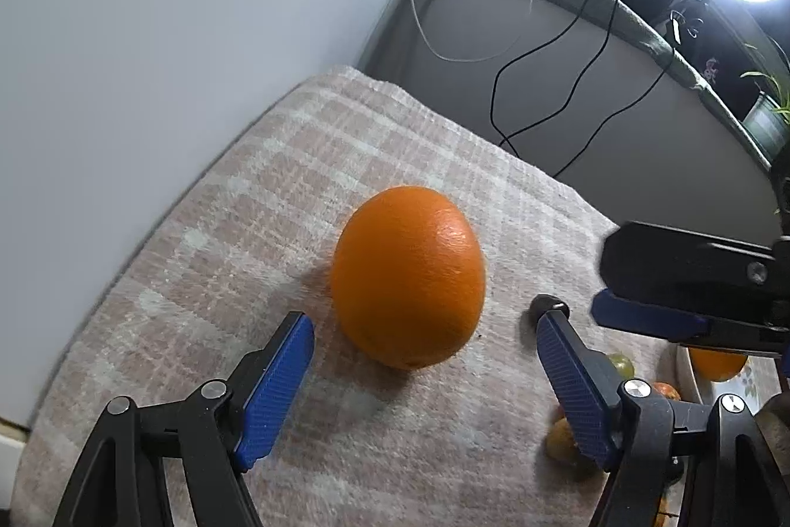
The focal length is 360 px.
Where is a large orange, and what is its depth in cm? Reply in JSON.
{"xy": [407, 270], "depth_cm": 12.0}
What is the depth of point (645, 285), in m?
0.069
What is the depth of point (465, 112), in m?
0.568
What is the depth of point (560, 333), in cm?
9.8
